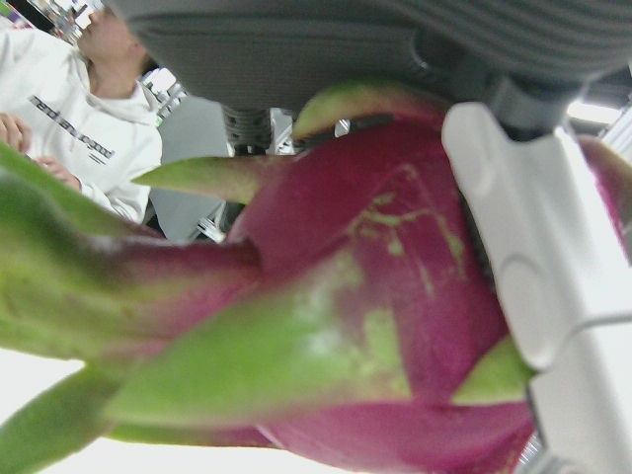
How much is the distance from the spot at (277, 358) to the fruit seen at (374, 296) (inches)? Estimated: 0.8 in.
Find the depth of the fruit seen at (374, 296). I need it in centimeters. The depth is 8.3 cm.
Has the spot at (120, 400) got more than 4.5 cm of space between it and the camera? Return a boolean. true
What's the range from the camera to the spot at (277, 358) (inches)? Its depth is about 3.2 in.
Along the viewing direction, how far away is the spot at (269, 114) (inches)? The depth is 5.4 in.
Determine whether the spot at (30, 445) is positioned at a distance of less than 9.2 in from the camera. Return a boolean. true
